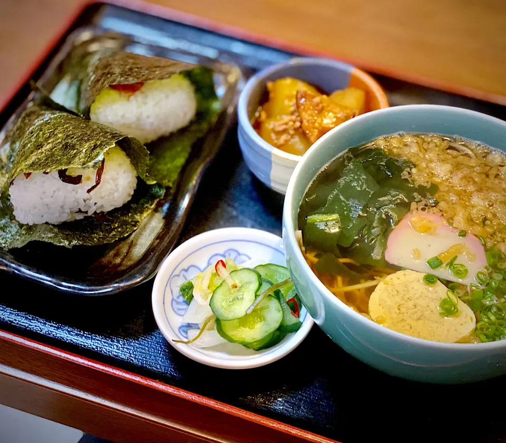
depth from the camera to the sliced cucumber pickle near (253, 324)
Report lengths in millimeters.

394 mm

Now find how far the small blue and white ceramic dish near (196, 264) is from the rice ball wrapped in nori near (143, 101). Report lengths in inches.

5.3 in

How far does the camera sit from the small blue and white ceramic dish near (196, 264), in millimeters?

444 mm

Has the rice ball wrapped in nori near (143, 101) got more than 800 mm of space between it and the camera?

no

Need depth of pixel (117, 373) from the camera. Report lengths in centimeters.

39.5 cm

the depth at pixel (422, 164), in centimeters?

39.6 cm

